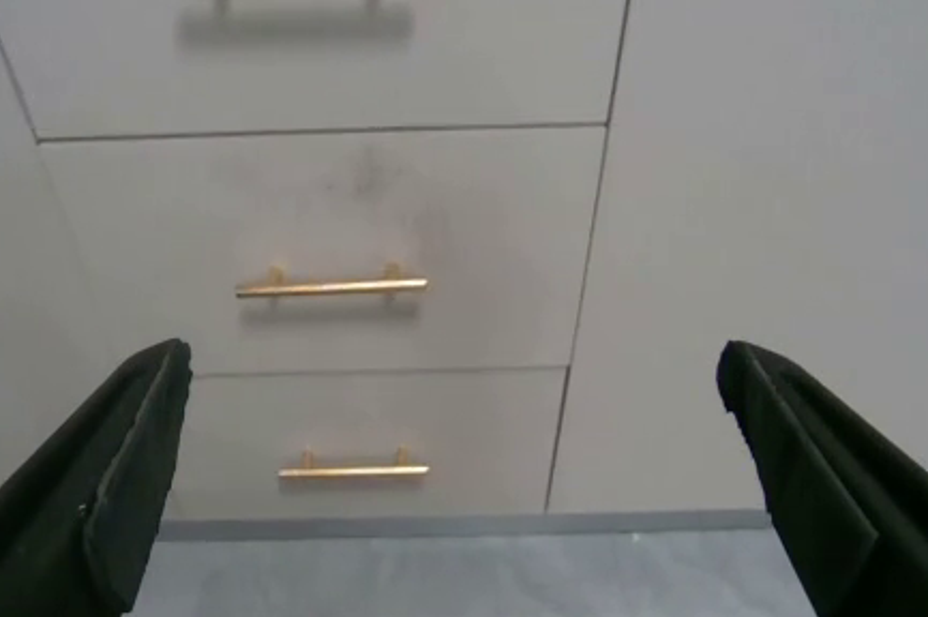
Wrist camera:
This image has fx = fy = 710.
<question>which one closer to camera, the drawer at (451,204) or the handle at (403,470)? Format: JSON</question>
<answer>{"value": "drawer"}</answer>
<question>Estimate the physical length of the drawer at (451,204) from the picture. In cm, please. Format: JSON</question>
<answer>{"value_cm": 39.1}</answer>
